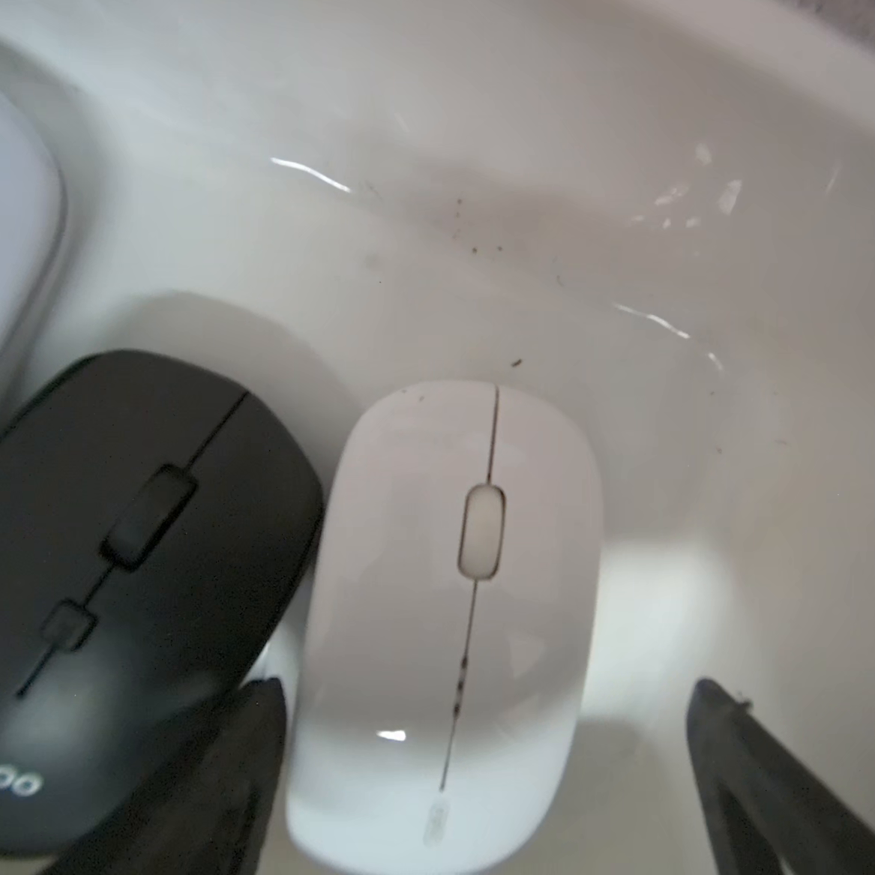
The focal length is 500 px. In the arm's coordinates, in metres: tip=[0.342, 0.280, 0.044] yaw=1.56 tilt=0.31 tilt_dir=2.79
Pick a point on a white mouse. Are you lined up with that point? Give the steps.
White mouse: at (456, 567)
Where the gripper would land: (488, 705)
Error right in the picture ≈ -0.006 m
Error up in the picture ≈ 0.027 m
Picture right, in the arm's axes = (cos(yaw), sin(yaw)) = (cos(1.56), sin(1.56)) = (0.011, 1.000)
Picture up, in the arm's axes = (-sin(yaw), cos(yaw)) = (-1.000, 0.011)
Move = error right · picture right + error up · picture up = -0.006 · (0.011, 1.000) + 0.027 · (-1.000, 0.011) = (-0.027, -0.006) m
Target = tip + move = (0.342, 0.280) + (-0.027, -0.006) = (0.315, 0.274) m
Distance to move = √((-0.027)² + (-0.006)²) = 0.028 m
Lined up (within 0.02 m)? 0.028 ≥ 0.02, so no
